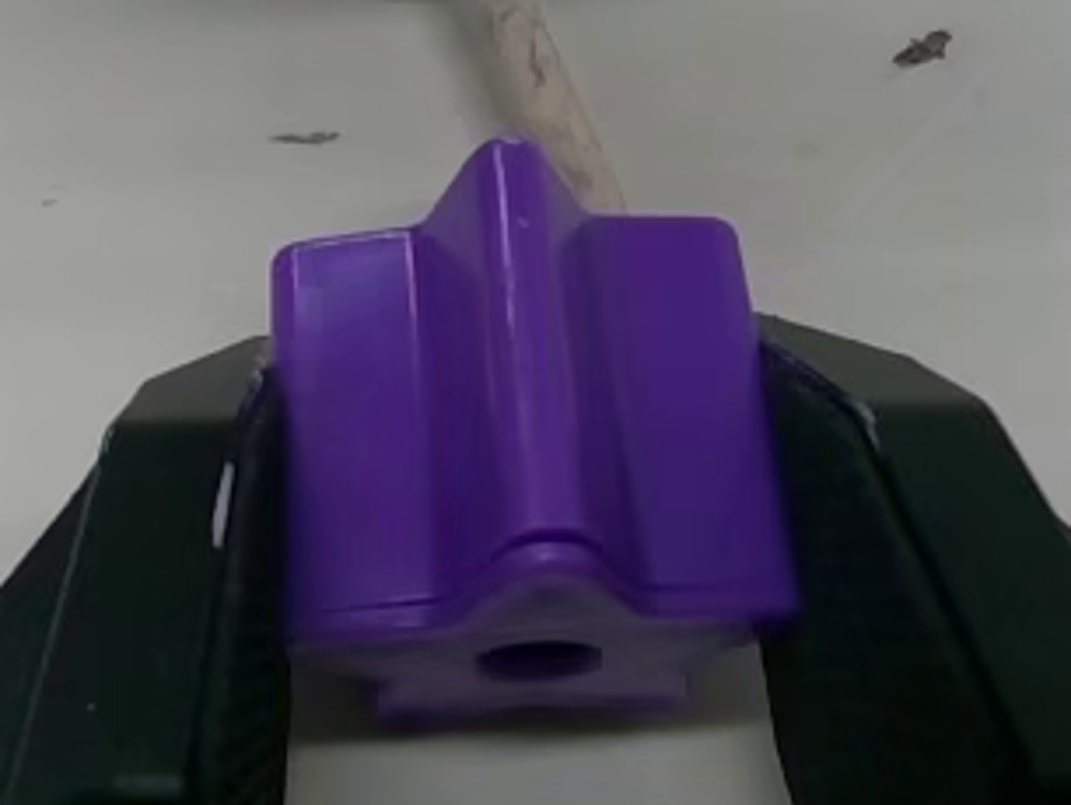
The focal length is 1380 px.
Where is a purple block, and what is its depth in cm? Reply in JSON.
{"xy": [530, 467], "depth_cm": 7.4}
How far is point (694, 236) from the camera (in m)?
0.090
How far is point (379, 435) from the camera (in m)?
0.082
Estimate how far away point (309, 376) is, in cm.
8.6
